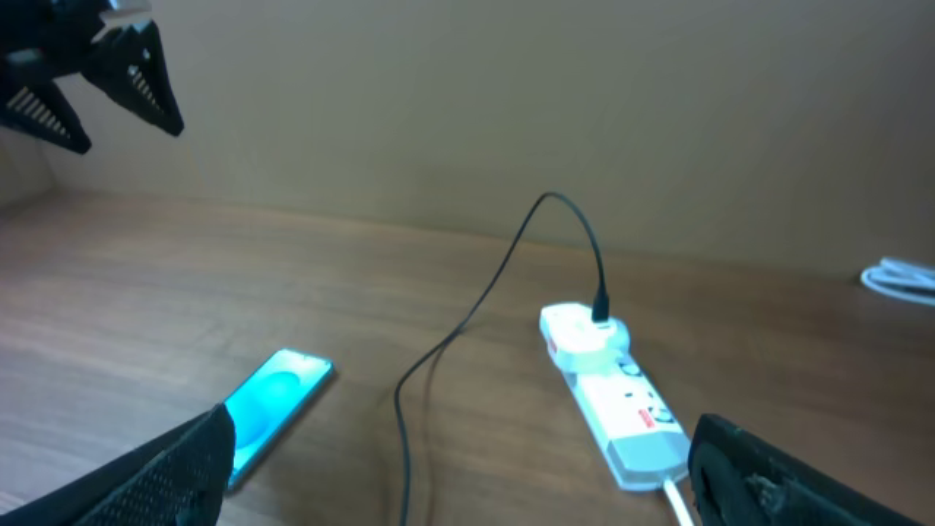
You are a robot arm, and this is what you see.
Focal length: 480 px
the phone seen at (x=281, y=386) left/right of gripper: left
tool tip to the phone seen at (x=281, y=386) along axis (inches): 10.9
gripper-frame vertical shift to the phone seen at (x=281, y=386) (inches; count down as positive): 8.5
